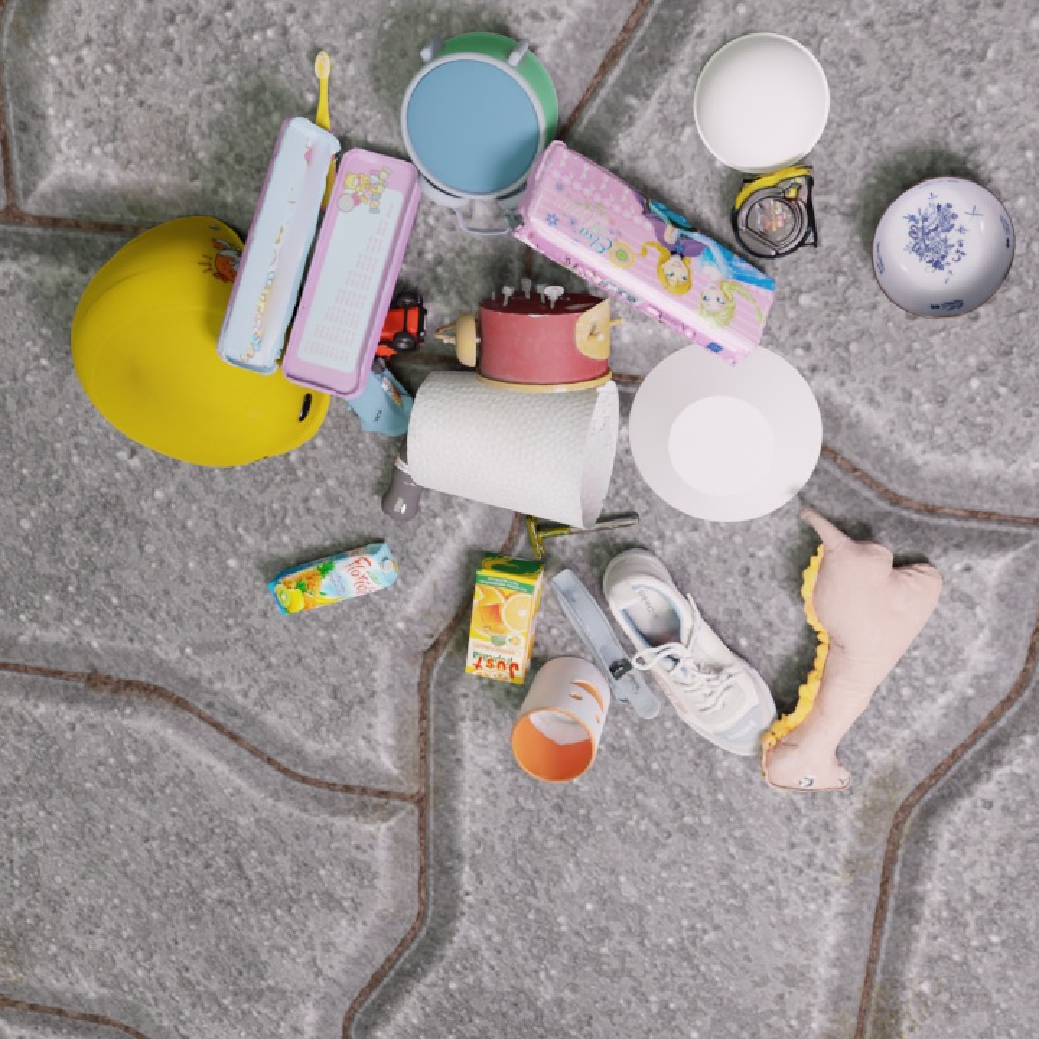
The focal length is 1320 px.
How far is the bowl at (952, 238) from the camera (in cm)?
108.1
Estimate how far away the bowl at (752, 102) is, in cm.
106.6
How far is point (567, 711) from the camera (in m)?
1.245
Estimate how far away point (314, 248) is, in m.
1.097
